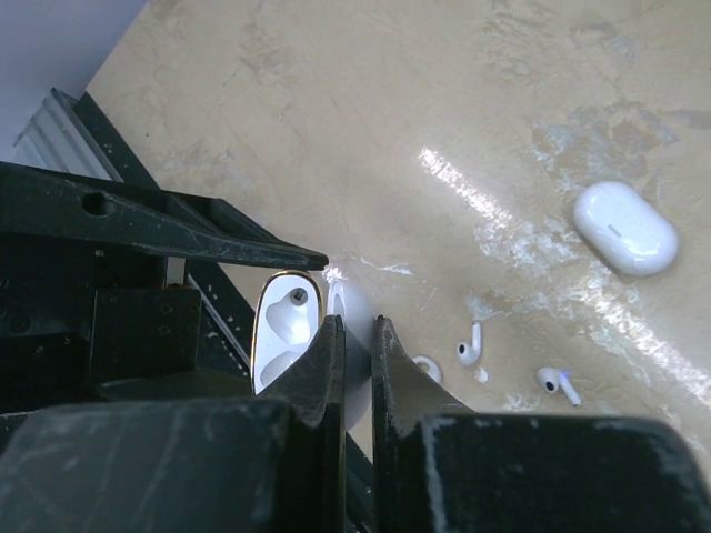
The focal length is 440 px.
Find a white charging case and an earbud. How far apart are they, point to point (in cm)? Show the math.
White charging case: pixel (616, 219), depth ≈ 26.9 cm
Earbud: pixel (551, 380), depth ≈ 27.7 cm
Offset in the image plane ≈ 10.8 cm
Depth offset = 27.7 - 26.9 = 0.8 cm
Total distance = √(offset in the image plane² + depth offset²) = √(10.8² + 0.8²) = 10.8 cm
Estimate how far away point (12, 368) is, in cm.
15.7
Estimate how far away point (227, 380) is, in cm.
19.6
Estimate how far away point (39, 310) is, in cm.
16.1
